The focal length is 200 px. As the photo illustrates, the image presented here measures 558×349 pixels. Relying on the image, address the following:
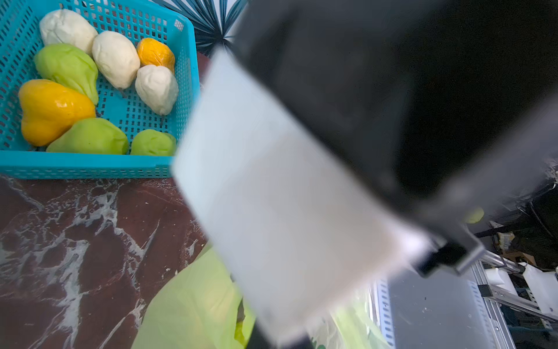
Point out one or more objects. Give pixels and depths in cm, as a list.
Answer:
- basket [90,163]: 21.8 cm

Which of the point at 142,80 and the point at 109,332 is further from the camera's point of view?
the point at 142,80

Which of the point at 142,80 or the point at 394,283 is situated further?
the point at 394,283

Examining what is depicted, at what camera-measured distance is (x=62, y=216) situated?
0.266 metres

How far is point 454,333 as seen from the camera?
1.556 feet

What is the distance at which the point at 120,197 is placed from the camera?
1.002 feet

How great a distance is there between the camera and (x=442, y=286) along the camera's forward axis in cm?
53.5

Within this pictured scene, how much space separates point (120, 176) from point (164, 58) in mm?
250

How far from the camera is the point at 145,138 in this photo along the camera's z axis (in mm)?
296

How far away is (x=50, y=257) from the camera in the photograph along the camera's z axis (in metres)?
0.244

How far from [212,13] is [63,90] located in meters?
0.396

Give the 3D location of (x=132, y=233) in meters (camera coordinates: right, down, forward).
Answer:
(-0.218, 0.083, 0.292)

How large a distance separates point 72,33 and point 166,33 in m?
0.155

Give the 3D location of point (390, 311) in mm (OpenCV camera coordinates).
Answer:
(245, 281, 426)

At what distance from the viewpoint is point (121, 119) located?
361mm

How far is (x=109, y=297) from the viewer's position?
250mm

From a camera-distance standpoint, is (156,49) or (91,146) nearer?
(91,146)

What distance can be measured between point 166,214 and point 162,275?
3.43 inches
